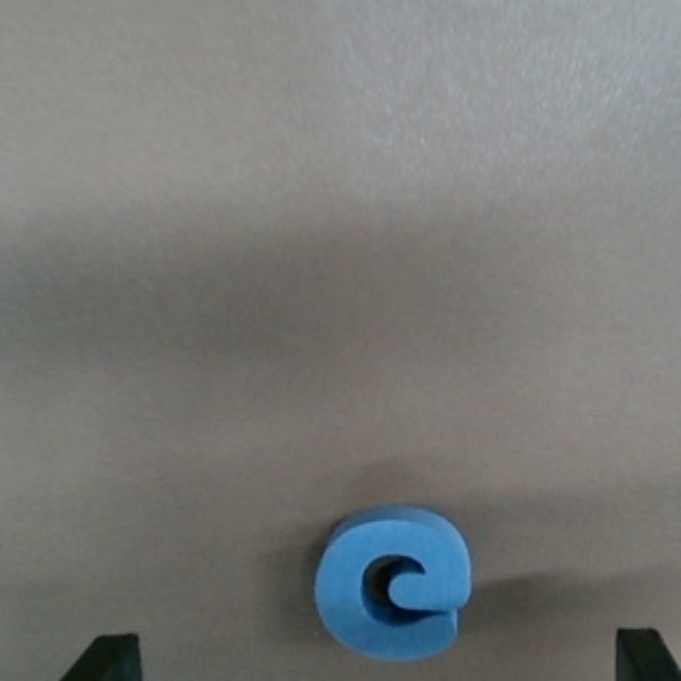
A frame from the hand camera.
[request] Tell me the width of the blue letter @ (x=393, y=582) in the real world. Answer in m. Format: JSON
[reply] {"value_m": 0.032}
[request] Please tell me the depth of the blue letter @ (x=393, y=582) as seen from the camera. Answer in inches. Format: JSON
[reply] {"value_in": 6.6}
